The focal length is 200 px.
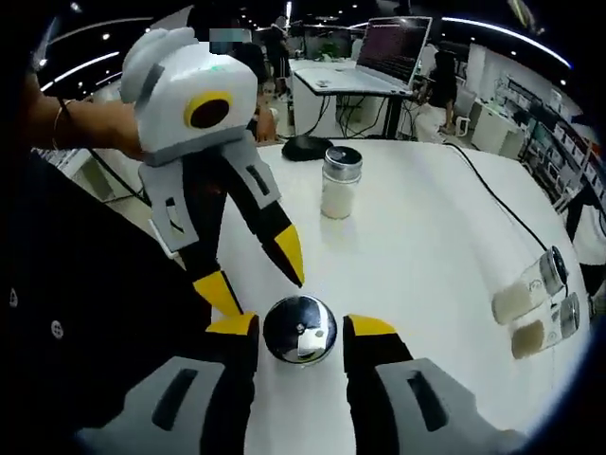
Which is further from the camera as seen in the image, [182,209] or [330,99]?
[330,99]

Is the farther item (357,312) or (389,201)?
(389,201)

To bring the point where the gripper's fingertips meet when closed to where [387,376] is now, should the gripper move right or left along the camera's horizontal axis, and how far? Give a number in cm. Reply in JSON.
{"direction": "right", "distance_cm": 1.7}

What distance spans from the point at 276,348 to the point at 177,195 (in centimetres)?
11.0

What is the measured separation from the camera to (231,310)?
116mm

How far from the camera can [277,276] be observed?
0.219 metres

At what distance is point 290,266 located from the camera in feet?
0.488

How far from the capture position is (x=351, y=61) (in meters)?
2.116

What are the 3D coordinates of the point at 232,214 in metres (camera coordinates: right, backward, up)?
(-0.100, -0.282, 0.018)

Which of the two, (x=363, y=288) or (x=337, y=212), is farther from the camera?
(x=337, y=212)

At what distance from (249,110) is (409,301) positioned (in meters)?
0.234

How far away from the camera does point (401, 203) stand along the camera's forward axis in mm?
283

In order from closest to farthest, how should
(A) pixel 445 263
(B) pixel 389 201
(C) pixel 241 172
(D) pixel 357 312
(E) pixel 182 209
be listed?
(E) pixel 182 209 → (C) pixel 241 172 → (D) pixel 357 312 → (A) pixel 445 263 → (B) pixel 389 201

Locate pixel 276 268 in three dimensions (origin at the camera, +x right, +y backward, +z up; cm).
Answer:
(-2.7, -22.5, -4.8)

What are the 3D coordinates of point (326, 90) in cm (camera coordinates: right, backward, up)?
(5.6, -35.6, 29.5)

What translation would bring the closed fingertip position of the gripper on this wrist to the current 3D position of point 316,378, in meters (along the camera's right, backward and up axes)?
(0.004, -0.019, -0.086)

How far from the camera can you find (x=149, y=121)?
0.214ft

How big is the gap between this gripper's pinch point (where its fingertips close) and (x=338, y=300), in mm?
79

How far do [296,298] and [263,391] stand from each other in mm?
119

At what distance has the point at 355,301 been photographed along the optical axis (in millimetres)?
195

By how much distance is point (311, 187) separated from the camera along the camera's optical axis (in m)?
0.311

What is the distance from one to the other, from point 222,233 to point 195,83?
0.719 feet

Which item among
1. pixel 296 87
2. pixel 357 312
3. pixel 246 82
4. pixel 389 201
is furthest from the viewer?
pixel 296 87

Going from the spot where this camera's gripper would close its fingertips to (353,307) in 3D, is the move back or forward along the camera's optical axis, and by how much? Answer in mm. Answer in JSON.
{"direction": "forward", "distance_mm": 64}

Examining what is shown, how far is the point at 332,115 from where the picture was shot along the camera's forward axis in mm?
1686

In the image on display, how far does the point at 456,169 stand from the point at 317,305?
0.476 m

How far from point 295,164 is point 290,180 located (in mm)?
50
